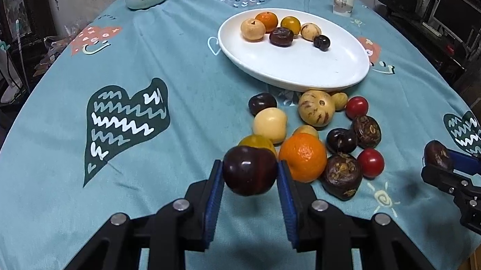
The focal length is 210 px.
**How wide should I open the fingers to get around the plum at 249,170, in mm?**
30 mm

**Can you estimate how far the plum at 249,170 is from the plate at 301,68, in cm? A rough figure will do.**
24 cm

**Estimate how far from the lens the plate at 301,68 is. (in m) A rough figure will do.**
0.31 m

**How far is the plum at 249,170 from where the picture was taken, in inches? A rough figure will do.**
4 in

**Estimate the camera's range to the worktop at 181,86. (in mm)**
279 mm

